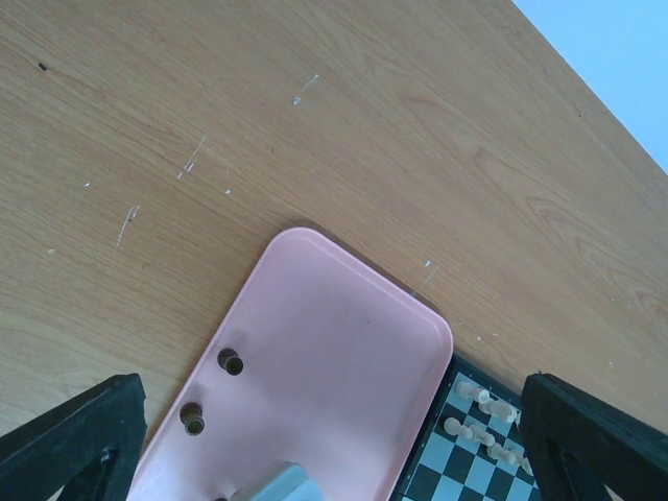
**Question:** 20 centimetres: is the surface at (115, 176) farther than that from the camera?
**Answer:** Yes.

**Question:** 60 centimetres: is the surface at (94, 140) farther than that from the camera?
**Answer:** No.

**Question:** 70 centimetres: is the surface at (157, 406) farther than that from the camera?
**Answer:** No.

**Question:** 19 centimetres: is the surface at (405, 31) farther than that from the camera?
**Answer:** Yes.

**Question:** 100 centimetres: is the surface at (472, 27) farther than that from the camera?
**Answer:** No.

**Question:** 20 centimetres: is the surface at (112, 32) farther than that from the camera?
**Answer:** Yes.

**Question:** i need the depth for the surface at (66, 359)
Roughly is fine. Write numbers in words.
**Answer:** Twenty-nine centimetres.

